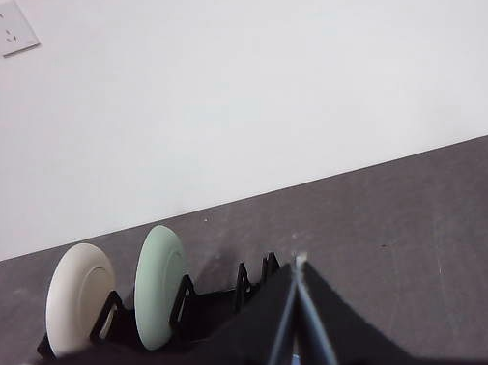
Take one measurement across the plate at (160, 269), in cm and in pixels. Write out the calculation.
Real size: about 17.3 cm
Edges: (144, 344), (170, 230)
Size in the image = sqrt((170 - 144)^2 + (344 - 230)^2) = 117 px
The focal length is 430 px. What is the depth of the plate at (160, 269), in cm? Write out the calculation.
Distance = focal length * real size / size in the image = 430 * 17.3 / 117 = 63.6 cm
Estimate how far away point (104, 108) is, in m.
0.915
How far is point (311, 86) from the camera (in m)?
0.897
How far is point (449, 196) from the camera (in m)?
0.846
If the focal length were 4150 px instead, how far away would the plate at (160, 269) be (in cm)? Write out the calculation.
Distance = focal length * real size / size in the image = 4150 * 17.3 / 117 = 613.6 cm
